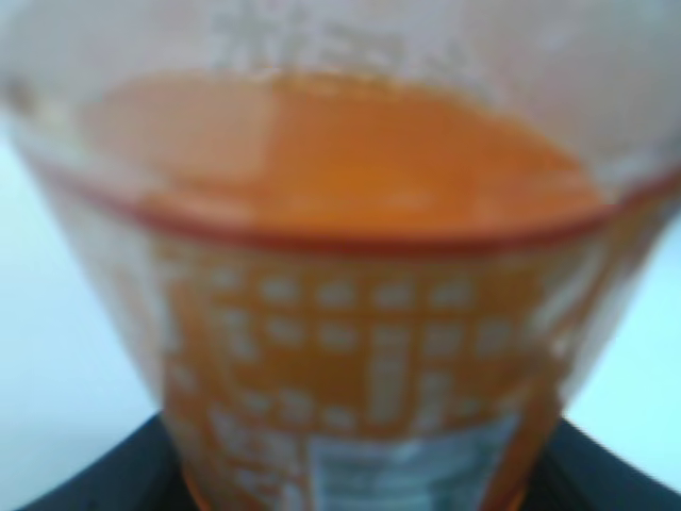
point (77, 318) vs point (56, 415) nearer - point (56, 415)
